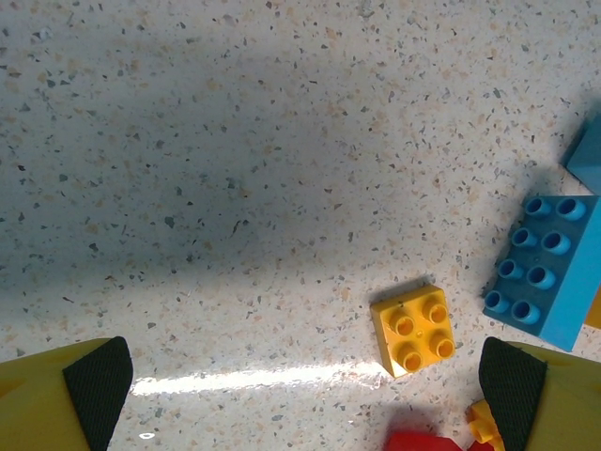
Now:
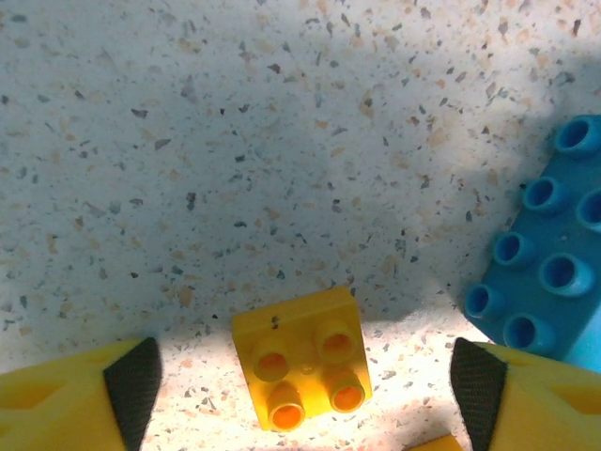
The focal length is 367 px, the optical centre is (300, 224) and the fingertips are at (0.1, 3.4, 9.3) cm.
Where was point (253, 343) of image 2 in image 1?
[390, 316]
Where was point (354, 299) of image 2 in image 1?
[441, 289]
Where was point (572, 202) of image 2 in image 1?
[538, 240]
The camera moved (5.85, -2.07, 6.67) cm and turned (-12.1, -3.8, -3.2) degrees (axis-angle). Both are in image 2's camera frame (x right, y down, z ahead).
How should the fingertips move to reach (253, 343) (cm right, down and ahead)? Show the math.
Match in image 1: (390, 316)
Lens distortion: small
With the camera's turn undone = (390, 316) rotated by (12.1, 3.8, 3.2) degrees = (410, 243)
Shift in x = 410 - 253 = 157 px
Pixels from centre = 410 - 300 = 110 px
Depth = (focal length × move right - pixels from centre × move ahead) / shift = (367 × 5.85 - 110 × 6.67) / 157 = (2146.95 - 733.7) / 157 = 1413.25 / 157 = 9.0 cm
Right of the camera = (x - centre x) × depth / focal length = (253 - 300) × 9.0 / 367 = -1.2 cm
Down from the camera = (y - centre y) × depth / focal length = (343 - 224) × 9.0 / 367 = 2.9 cm
Offset = (right, down, depth) - fingertips = (-1.2, 2.9, 9.0) - (0.1, 3.4, 9.3) = (-1.3, -0.5, -0.3) cm
Between the fingers? yes
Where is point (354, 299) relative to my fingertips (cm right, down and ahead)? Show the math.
Match in image 1: (441, 289)
Lens distortion: small
With the camera's turn undone = (441, 289) rotated by (12.1, 3.8, 3.2) degrees = (465, 220)
Shift in x = 465 - 354 = 111 px
Pixels from centre = 465 - 300 = 165 px
Depth = (focal length × move right - pixels from centre × move ahead) / shift = (367 × 5.85 - 165 × 6.67) / 111 = (2146.95 - 1100.55) / 111 = 1046.4 / 111 = 9.4 cm
Right of the camera = (x - centre x) × depth / focal length = (354 - 300) × 9.4 / 367 = 1.4 cm
Down from the camera = (y - centre y) × depth / focal length = (299 - 224) × 9.4 / 367 = 1.9 cm
Offset = (right, down, depth) - fingertips = (1.4, 1.9, 9.4) - (0.1, 3.4, 9.3) = (1.3, -1.5, 0.1) cm
Between the fingers? maybe
